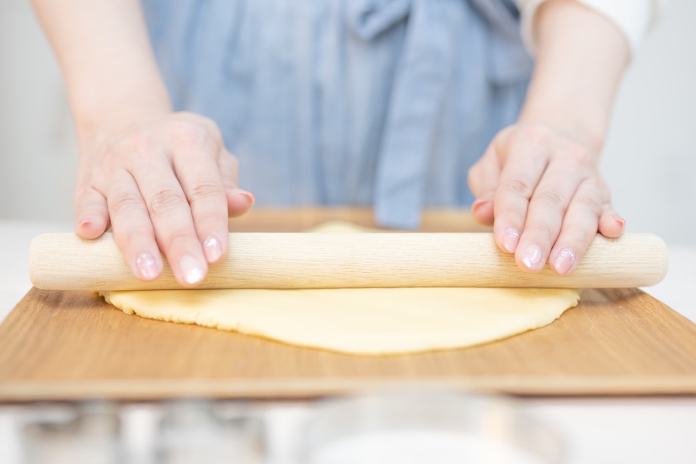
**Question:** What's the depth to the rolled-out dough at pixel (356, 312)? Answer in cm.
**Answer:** ~50.8 centimeters

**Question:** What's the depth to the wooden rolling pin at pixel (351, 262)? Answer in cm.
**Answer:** ~53.9 centimeters

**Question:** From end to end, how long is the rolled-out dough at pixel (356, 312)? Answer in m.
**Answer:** ~0.234 meters

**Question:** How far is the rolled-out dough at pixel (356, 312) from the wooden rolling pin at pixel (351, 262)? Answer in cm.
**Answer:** ~4.0 centimeters

